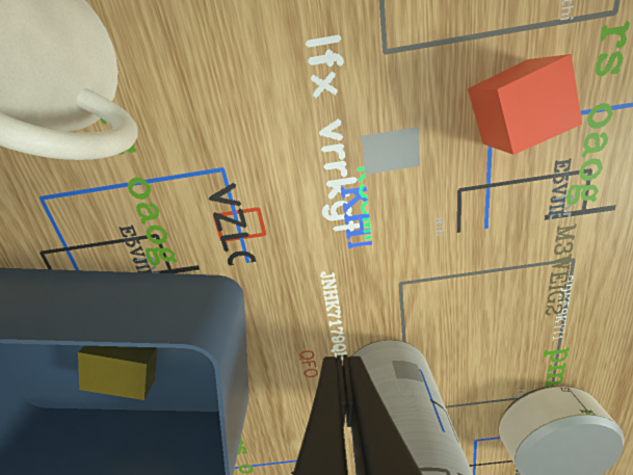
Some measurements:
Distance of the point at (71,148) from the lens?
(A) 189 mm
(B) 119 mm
(B) 119 mm
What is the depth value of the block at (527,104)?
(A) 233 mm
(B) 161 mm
(B) 161 mm
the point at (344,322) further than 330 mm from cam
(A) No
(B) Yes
(A) No
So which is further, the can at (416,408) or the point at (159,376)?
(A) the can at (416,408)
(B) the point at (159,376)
(B) the point at (159,376)
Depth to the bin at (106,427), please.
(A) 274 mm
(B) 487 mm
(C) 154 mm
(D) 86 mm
(A) 274 mm
